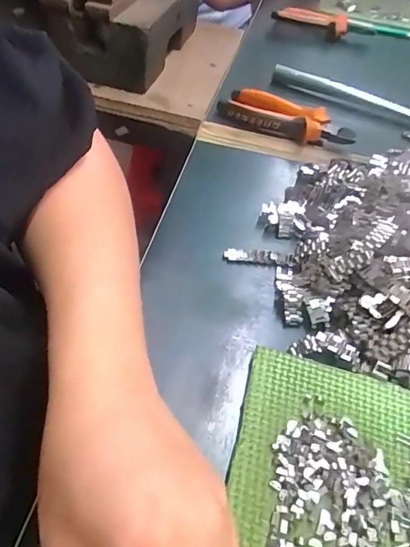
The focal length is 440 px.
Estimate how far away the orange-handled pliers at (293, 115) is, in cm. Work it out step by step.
Opposite edges: (217, 103), (355, 142)
Physical size parallel to the image plane: about 15.5 cm
Apparent size = sqrt((355 - 217)^2 + (142 - 103)^2) = 143 px
Depth = focal length * physical size / apparent size = 440 * 15.5 / 143 = 47.7 cm
